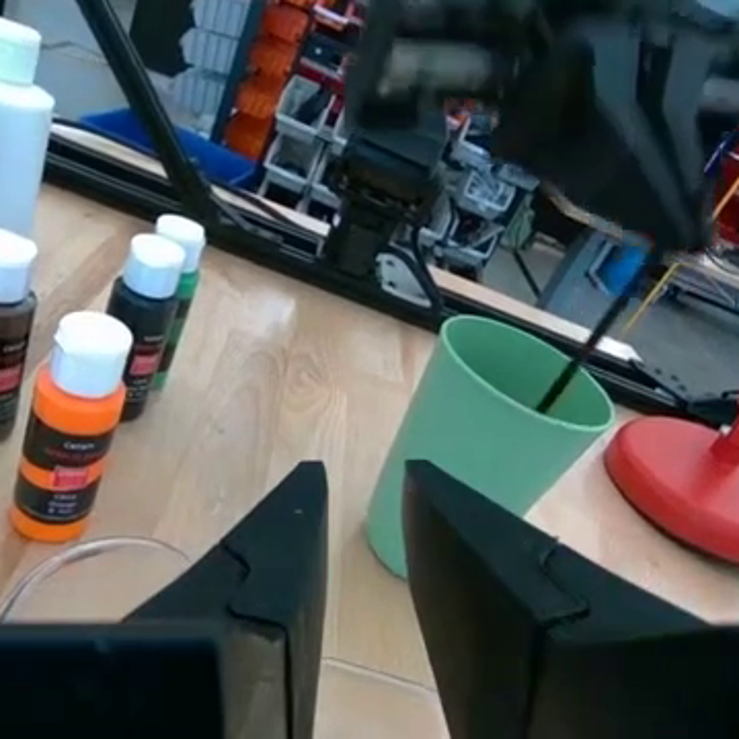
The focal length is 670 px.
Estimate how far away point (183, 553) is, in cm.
30.3
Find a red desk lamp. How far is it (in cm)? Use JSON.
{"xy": [709, 483], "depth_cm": 47.8}
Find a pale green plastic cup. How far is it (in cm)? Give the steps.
Location: (479, 462)
Edge pixels: (398, 428), (546, 490)
Size in the image = √((546 - 398)² + (490 - 428)²) = 160 px
True size ≈ 7.1 cm
Distance from the camera = focal length · true size / size in the image = 670 · 7.1 / 160 = 29.7 cm
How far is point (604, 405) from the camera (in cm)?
29.6
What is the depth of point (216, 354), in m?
0.450
